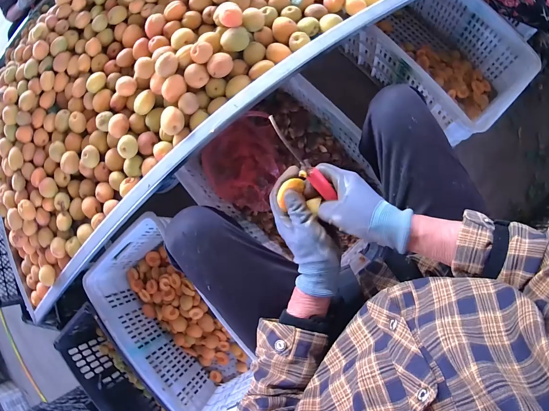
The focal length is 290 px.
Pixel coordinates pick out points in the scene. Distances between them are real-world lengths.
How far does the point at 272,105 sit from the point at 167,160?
0.402 metres

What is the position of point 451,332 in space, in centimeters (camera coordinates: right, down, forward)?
(14.3, 11.2, 19.7)

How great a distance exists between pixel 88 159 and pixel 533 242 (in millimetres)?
692

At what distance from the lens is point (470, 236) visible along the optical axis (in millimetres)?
268

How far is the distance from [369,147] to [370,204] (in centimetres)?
16.8

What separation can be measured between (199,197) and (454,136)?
2.168ft

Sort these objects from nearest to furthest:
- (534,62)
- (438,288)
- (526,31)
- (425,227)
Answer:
(438,288) < (425,227) < (534,62) < (526,31)

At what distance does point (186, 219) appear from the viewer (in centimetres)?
42.7

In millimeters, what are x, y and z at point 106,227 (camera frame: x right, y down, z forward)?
(-307, 45, 470)

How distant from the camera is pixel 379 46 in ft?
2.054

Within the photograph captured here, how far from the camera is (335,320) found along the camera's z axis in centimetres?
38.0

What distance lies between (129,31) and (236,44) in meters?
0.265

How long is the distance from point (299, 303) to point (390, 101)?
307 mm

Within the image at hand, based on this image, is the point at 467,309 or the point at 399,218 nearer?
the point at 467,309

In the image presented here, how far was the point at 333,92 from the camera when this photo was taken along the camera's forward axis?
2.919ft

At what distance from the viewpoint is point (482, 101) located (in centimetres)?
69.0

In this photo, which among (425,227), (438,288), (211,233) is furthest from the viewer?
(211,233)

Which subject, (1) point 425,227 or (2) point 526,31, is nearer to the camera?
(1) point 425,227

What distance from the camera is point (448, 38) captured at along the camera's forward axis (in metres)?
0.723

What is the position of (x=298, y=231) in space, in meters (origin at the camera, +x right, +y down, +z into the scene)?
(0.028, 0.031, 0.342)

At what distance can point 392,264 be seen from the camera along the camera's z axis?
0.391 m

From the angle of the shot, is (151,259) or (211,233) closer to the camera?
(211,233)

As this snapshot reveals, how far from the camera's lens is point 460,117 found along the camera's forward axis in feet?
1.737
